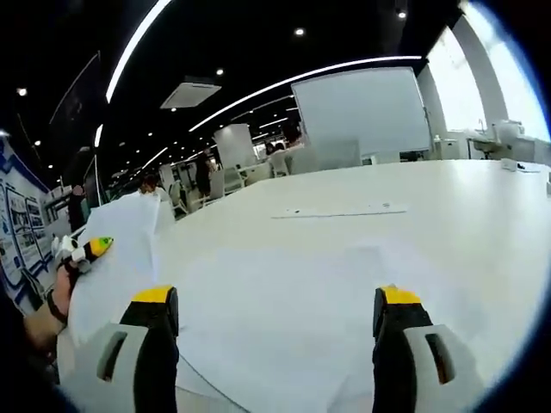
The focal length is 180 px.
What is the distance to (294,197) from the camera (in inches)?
21.93

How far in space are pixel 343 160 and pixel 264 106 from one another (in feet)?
14.84

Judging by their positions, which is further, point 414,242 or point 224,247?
point 224,247

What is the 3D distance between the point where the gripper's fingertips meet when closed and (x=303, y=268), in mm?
96

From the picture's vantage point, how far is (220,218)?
1.769ft

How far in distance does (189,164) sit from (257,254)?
4996 mm

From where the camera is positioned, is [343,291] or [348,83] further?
[348,83]

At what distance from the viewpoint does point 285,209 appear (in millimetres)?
462

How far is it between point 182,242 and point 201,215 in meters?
0.24

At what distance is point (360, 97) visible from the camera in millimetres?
920

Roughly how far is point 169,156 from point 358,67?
5478 millimetres

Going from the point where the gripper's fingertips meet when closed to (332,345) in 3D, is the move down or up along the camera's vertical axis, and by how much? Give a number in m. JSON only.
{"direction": "down", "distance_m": 0.050}

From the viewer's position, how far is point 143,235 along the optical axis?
0.23m

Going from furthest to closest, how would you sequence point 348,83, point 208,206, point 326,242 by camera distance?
point 348,83
point 208,206
point 326,242

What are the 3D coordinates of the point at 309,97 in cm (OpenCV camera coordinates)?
(22.3, -74.2, 103.0)

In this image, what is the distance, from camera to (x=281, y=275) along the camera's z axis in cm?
21.6

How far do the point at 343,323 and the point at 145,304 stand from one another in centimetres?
14.7

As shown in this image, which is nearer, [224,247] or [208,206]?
[224,247]

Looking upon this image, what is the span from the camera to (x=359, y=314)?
5.03 inches

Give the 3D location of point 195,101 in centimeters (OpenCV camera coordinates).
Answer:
(-162.9, -218.5, 292.9)

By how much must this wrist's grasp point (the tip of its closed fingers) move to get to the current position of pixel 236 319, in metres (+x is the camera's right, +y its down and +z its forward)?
(-0.051, 0.057, 0.030)

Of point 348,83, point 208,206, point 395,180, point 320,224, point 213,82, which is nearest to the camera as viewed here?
point 320,224

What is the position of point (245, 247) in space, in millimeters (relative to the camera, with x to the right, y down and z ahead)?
(-53, 67, 314)

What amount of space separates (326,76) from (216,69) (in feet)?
8.41

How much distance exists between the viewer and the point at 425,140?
0.85 m

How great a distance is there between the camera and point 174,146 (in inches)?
175.14

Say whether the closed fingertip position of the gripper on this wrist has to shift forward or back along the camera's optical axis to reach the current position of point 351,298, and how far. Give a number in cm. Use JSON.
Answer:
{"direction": "forward", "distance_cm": 2.2}
